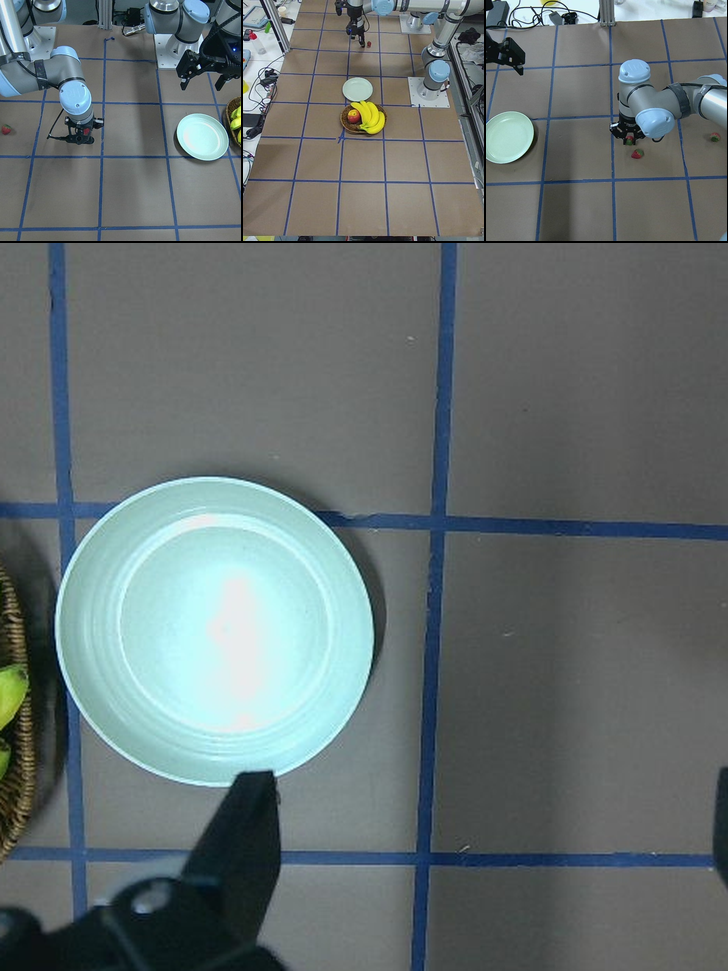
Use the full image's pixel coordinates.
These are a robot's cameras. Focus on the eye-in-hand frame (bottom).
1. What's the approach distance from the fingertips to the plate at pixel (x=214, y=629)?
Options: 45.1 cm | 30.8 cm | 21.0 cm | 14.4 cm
30.8 cm
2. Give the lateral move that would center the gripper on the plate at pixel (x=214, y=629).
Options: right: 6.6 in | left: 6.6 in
left: 6.6 in
